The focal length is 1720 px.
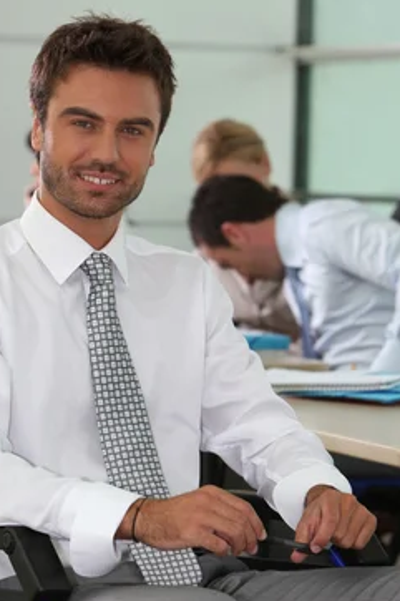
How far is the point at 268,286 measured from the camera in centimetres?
458

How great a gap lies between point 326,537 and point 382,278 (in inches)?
76.7

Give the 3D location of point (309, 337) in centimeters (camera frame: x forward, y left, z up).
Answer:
(406, -26, -9)

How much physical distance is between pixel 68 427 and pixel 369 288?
6.61ft

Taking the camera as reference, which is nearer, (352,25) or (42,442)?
(42,442)

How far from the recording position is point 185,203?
7.43m

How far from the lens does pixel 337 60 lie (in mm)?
7266

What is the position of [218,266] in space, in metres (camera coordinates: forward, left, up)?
(4.40, -0.05, 0.09)

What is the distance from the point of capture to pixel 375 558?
200 cm

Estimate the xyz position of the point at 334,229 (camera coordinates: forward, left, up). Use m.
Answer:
(3.87, -0.30, 0.16)

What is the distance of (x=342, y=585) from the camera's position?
6.37 feet

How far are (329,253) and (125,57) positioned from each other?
6.15ft

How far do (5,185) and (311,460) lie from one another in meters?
5.30

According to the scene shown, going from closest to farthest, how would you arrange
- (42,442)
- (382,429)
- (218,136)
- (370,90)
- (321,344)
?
(42,442) → (382,429) → (321,344) → (218,136) → (370,90)

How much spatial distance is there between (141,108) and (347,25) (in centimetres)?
520

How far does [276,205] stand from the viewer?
4133mm

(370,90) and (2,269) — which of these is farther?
(370,90)

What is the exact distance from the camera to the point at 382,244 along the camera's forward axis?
12.5ft

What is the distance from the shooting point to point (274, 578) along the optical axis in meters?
2.00

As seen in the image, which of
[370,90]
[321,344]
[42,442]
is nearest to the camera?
[42,442]

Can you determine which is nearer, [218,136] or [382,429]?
[382,429]

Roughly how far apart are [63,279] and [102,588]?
40cm

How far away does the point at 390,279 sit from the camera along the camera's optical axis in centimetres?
381
